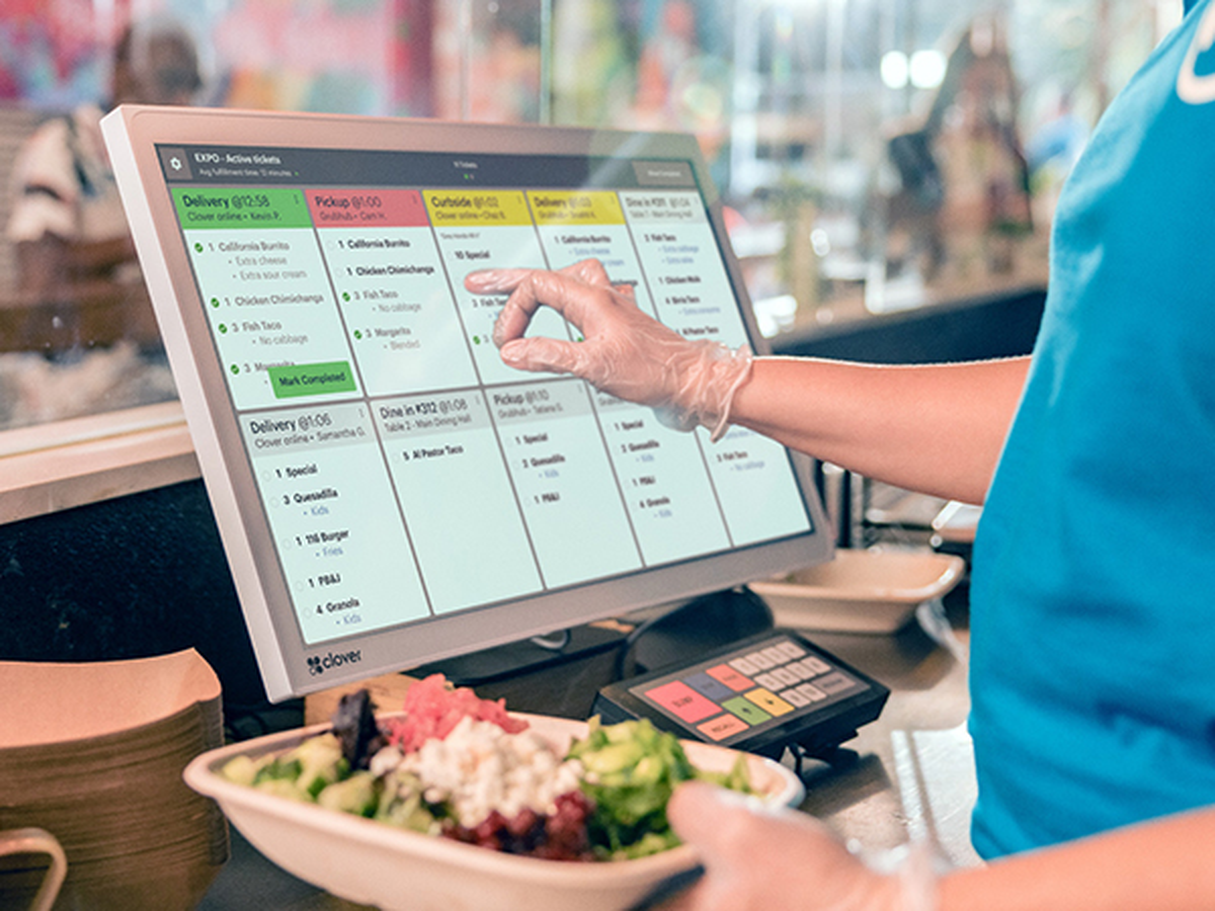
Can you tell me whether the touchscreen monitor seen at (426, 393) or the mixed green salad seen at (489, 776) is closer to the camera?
mixed green salad
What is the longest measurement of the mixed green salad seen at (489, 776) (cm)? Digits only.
22.4
